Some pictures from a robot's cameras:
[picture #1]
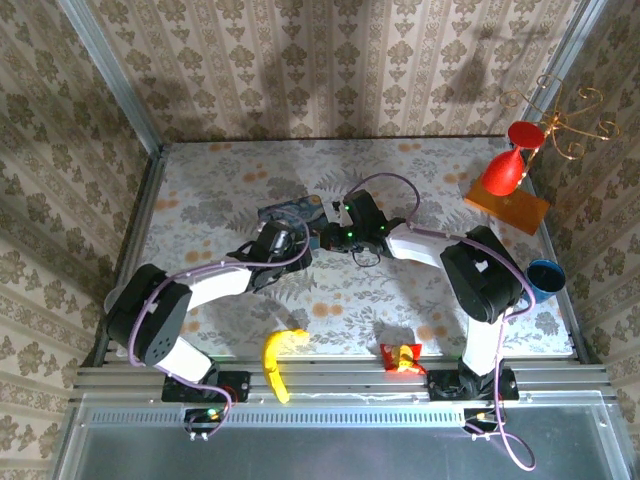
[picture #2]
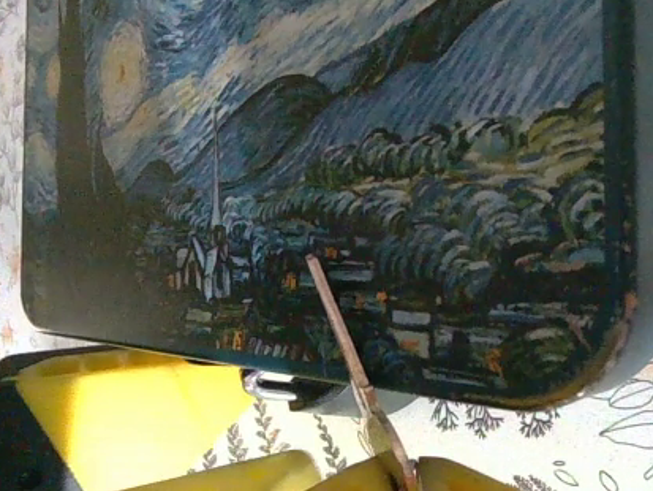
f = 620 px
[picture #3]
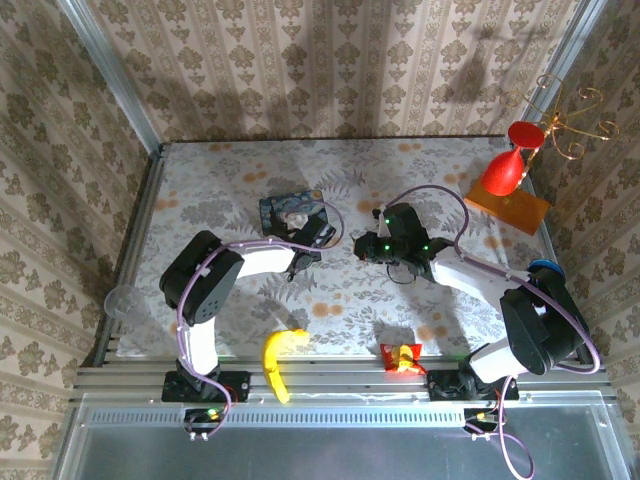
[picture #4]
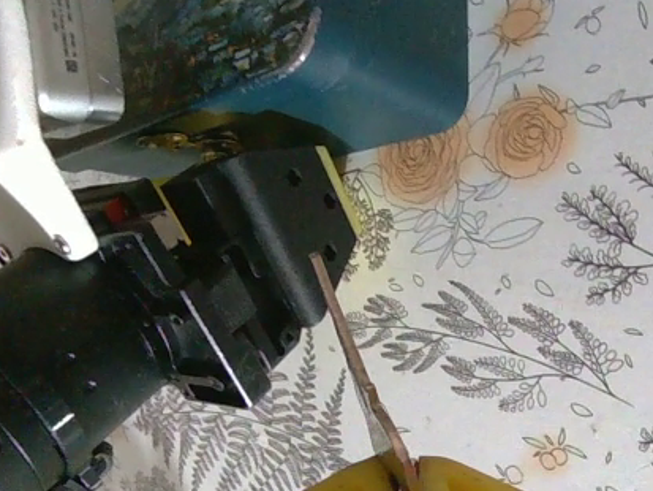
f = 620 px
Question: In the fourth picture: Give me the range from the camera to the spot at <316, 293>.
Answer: 198 mm.

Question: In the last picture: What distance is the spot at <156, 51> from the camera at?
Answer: 201 mm.

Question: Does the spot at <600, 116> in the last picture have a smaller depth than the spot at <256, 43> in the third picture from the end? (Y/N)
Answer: N.

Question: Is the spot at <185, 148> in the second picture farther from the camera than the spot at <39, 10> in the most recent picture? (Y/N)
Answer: N.

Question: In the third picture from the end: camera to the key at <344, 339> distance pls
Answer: 86 mm.

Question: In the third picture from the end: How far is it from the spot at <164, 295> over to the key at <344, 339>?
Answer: 51 mm.

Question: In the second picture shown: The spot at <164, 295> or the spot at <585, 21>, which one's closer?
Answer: The spot at <585, 21>.

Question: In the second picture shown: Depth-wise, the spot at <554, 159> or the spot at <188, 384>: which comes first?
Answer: The spot at <554, 159>.

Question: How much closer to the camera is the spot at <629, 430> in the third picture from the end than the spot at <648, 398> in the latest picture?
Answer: 28 mm.

